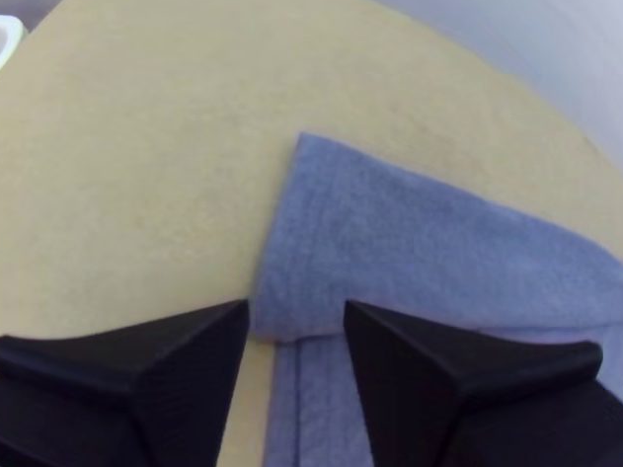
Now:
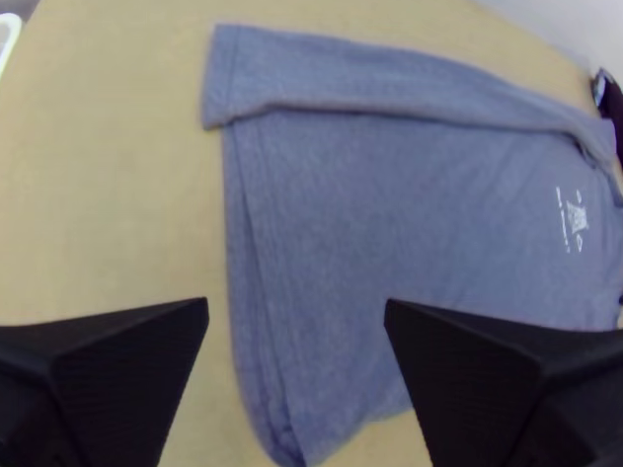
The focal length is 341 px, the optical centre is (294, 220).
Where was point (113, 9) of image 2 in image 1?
[143, 57]
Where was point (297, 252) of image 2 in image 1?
out of view
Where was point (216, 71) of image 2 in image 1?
[290, 230]
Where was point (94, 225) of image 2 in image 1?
hidden
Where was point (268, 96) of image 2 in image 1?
[367, 298]
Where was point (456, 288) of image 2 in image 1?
out of view
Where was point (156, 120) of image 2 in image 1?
[172, 300]
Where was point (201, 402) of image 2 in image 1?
out of view
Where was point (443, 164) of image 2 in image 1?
hidden
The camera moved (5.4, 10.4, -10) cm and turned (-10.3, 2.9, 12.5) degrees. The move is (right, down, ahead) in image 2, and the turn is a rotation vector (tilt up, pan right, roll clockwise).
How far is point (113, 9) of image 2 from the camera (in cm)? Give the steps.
Same point in image 1: (143, 57)
Lens distortion: too large to triangulate
Depth by eye ≈ 26.5 cm
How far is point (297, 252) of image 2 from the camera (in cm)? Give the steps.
Same point in image 1: out of view, so can't triangulate
Depth by eye ≈ 25.3 cm
